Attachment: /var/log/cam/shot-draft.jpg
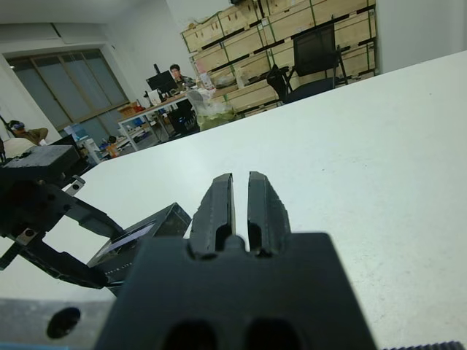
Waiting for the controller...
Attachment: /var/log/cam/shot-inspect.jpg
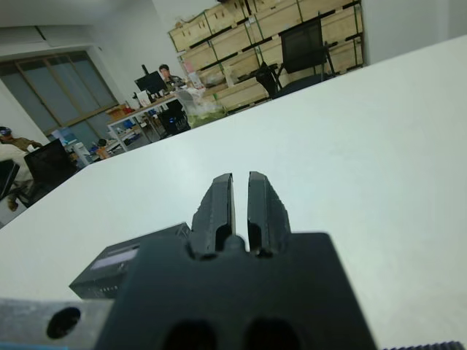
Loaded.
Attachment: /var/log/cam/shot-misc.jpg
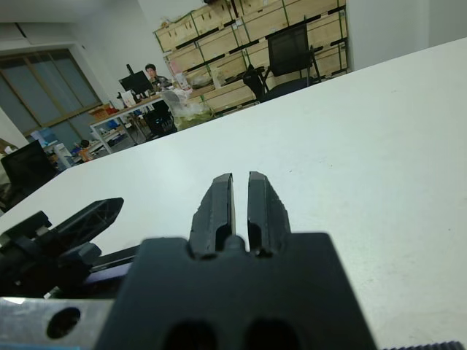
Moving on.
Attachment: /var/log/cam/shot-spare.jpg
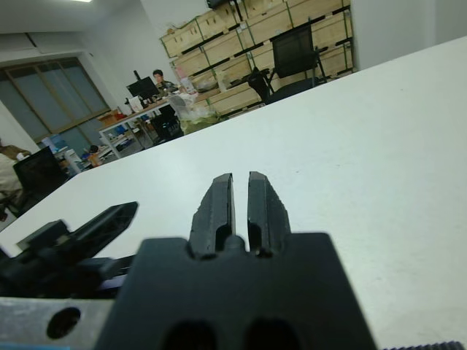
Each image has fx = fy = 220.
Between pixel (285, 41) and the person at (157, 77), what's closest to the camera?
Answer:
Pixel (285, 41) sits closer.
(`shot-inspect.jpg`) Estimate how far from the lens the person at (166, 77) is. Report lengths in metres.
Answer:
3.54 metres.
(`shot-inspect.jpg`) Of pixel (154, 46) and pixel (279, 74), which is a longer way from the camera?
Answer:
I think pixel (154, 46).
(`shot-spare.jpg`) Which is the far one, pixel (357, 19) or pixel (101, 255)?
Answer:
The farther one is pixel (357, 19).
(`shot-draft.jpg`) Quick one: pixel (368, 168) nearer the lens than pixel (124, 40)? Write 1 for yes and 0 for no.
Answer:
1
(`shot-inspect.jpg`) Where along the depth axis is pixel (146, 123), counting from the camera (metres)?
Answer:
About 3.75 metres.
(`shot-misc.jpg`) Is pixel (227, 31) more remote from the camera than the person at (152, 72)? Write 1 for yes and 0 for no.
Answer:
0
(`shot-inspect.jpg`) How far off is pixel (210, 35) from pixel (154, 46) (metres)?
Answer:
roughly 1.63 metres
